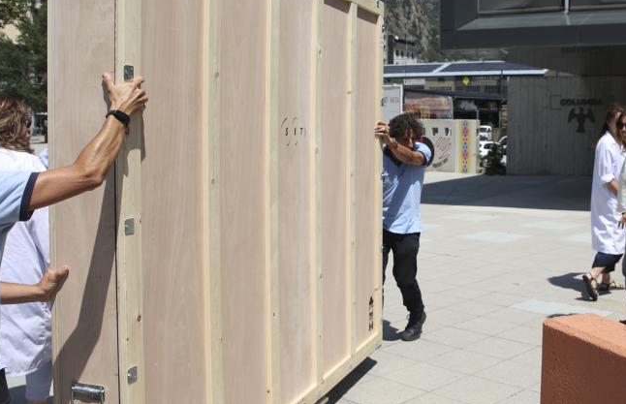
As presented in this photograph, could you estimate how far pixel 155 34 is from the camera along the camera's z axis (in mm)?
2864

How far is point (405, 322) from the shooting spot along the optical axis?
6.89 meters

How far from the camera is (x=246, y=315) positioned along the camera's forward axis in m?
3.66

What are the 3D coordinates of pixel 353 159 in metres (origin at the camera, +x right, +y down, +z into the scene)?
(0.27, -0.29, 4.92)

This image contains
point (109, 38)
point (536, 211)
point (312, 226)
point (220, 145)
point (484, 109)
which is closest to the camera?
point (109, 38)

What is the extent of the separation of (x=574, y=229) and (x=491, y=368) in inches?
305

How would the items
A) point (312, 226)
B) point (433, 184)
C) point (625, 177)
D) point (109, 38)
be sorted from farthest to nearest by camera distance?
point (433, 184), point (625, 177), point (312, 226), point (109, 38)

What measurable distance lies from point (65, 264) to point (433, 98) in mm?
34267

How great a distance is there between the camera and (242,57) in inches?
138

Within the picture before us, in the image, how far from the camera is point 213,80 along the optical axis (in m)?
3.22

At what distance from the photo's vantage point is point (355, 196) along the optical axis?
16.4 ft

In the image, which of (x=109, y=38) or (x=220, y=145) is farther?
(x=220, y=145)

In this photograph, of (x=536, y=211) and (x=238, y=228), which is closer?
(x=238, y=228)

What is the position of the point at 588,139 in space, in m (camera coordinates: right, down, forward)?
(8.33, -1.86, 21.25)

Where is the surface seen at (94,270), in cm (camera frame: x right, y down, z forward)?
(-80, 25, 281)

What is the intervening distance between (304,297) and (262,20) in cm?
163

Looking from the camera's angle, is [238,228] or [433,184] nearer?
[238,228]

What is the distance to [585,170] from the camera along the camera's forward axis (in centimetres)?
2145

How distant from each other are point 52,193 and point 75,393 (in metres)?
0.88

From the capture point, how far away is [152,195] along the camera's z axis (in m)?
2.92

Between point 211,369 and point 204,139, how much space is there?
1.02 m

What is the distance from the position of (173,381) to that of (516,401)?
262 cm

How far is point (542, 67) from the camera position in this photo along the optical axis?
799 inches
